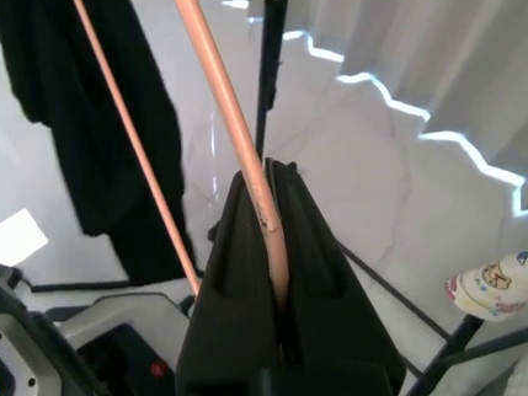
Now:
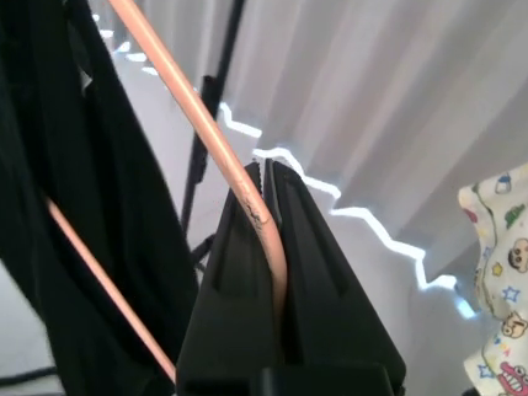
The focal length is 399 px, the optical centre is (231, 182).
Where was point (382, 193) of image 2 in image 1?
[476, 118]
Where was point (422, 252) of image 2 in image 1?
[521, 178]
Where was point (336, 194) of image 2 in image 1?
[426, 118]
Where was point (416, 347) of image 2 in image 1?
hidden
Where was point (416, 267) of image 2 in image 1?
[512, 193]
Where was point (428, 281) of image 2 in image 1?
[524, 208]
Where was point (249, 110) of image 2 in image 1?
[331, 35]
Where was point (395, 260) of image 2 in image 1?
[490, 185]
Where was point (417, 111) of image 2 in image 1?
[520, 17]
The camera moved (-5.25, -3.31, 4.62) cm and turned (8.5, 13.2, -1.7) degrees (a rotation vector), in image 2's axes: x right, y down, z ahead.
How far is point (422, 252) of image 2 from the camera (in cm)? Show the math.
Match in image 1: (521, 178)
Lens distortion: too large to triangulate
Estimated depth ≈ 148.4 cm
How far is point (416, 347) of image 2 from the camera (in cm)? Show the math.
Match in image 1: hidden, so can't triangulate
Estimated depth ≈ 127.5 cm
